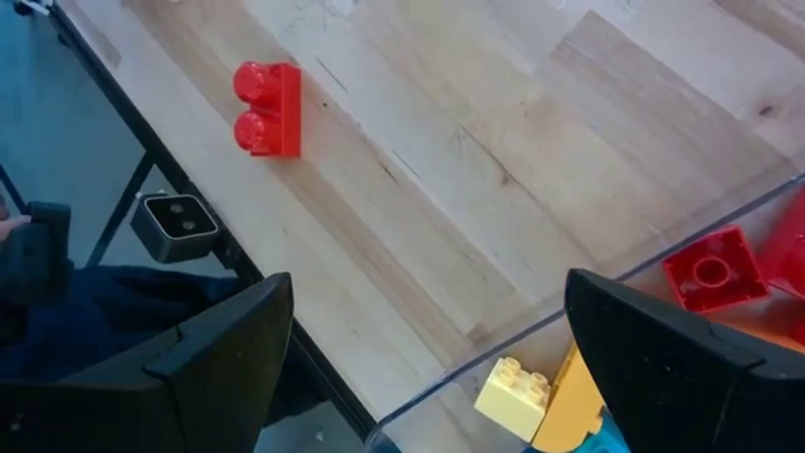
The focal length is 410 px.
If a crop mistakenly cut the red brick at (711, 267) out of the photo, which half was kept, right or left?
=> left
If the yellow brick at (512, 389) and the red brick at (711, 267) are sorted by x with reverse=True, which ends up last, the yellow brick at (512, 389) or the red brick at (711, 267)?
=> the yellow brick
